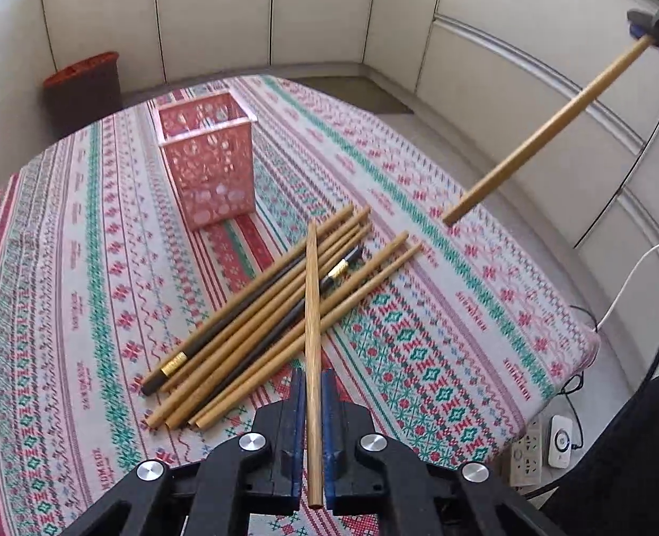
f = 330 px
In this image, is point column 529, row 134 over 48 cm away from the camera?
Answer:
Yep.
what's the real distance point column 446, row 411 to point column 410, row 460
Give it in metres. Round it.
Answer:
About 0.17 m.
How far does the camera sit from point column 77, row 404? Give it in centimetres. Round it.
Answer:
About 18 cm.
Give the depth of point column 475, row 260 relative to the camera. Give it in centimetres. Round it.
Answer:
About 30 cm.
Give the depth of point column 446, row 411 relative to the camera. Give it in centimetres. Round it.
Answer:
About 21 cm.
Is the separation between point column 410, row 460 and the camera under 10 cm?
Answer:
Yep.
